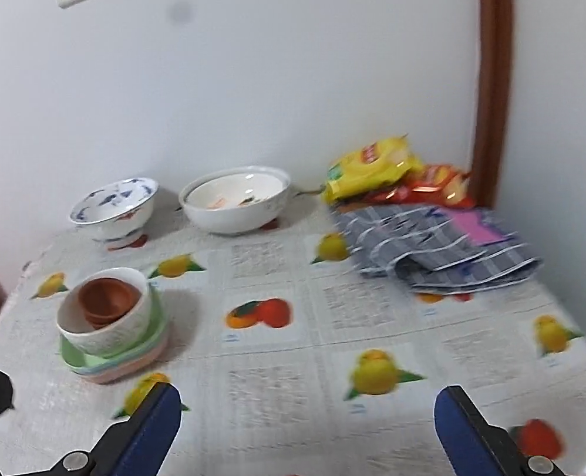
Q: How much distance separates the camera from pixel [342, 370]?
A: 14.0 inches
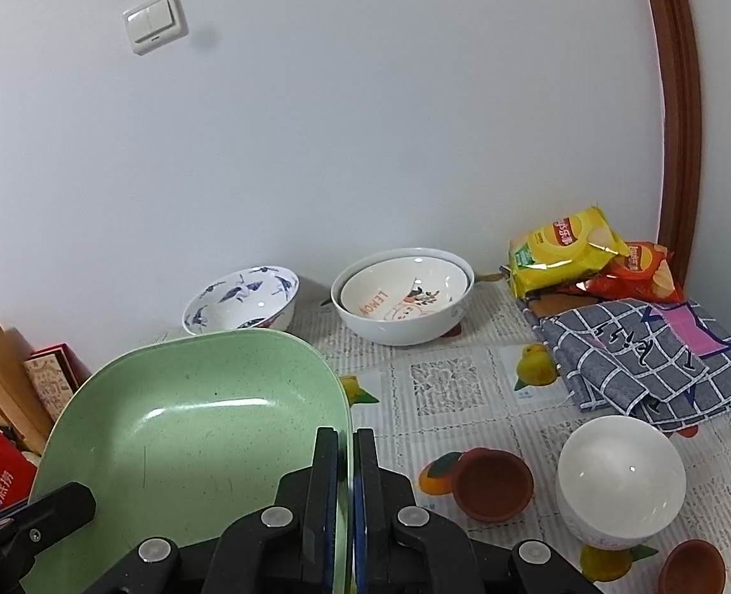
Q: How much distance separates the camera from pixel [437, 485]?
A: 13.0 inches
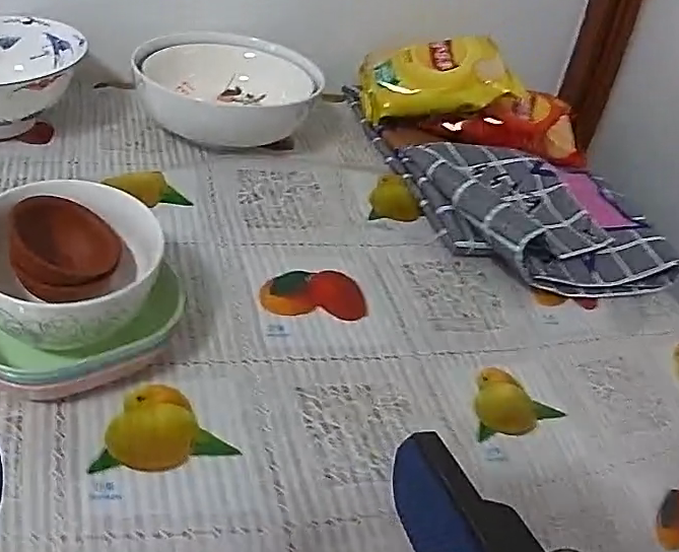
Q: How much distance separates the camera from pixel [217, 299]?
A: 17.1 inches
